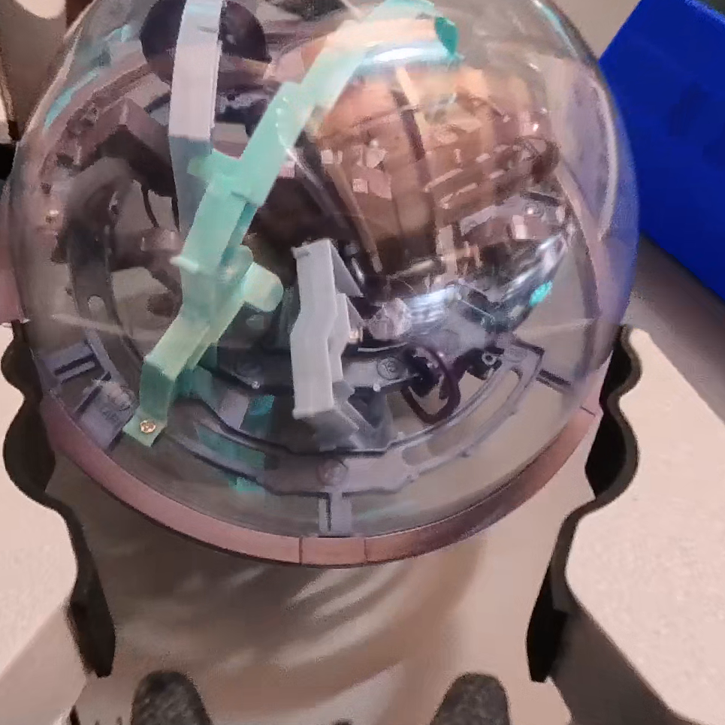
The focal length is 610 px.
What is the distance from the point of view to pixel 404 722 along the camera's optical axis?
0.570 ft

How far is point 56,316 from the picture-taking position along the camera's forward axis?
112 mm

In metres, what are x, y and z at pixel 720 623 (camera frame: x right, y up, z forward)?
(0.039, -0.029, 0.069)

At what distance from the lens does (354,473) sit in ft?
0.37

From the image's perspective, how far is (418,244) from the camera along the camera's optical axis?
10.7cm

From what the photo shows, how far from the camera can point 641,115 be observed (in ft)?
0.99

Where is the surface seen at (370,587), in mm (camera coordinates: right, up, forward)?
(2, -72, 194)

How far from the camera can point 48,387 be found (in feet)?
0.38

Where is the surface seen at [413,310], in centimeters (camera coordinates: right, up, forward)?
(0.9, 0.9, 10.8)

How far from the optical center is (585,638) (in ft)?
0.22

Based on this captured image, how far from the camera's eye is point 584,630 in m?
0.07

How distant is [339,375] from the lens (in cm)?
10.4
